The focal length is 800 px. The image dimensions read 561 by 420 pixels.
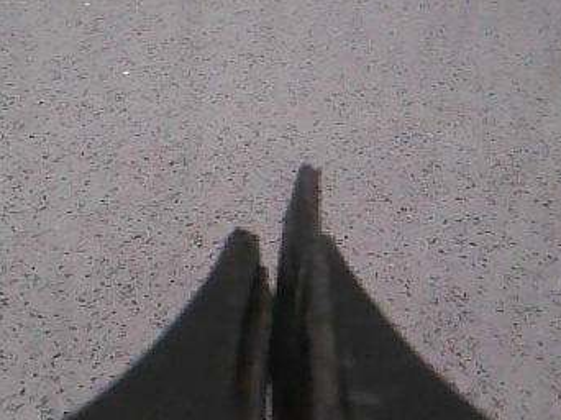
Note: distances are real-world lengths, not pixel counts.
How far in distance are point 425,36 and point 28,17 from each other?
28.1cm

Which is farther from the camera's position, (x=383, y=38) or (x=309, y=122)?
(x=383, y=38)

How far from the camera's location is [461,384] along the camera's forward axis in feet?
1.075

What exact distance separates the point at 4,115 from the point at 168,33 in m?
0.138

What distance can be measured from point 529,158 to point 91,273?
0.248 metres

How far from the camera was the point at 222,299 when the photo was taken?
0.098m

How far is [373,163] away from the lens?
1.447 feet

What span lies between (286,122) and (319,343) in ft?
1.272

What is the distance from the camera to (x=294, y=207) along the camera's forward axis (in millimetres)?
125

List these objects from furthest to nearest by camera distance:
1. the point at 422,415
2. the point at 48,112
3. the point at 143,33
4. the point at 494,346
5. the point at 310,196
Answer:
the point at 143,33, the point at 48,112, the point at 494,346, the point at 310,196, the point at 422,415

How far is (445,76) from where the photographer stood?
1.719 ft

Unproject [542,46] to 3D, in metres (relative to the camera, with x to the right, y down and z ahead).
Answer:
(0.187, -0.116, 0.564)

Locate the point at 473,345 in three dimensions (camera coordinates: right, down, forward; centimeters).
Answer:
(8.0, 5.5, 34.3)

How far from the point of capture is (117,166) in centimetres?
42.5

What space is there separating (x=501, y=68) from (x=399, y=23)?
8.7 centimetres

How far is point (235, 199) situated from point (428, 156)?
115 mm

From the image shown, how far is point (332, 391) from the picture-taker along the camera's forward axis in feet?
0.255

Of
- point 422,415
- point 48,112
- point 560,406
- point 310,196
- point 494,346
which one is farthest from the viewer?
point 48,112

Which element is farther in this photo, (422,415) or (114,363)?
(114,363)

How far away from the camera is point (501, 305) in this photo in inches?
14.26

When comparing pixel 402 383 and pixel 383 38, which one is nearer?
pixel 402 383

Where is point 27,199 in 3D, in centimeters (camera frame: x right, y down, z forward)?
(-12.5, -0.6, 40.1)

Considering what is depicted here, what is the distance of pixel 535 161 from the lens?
45.1 cm
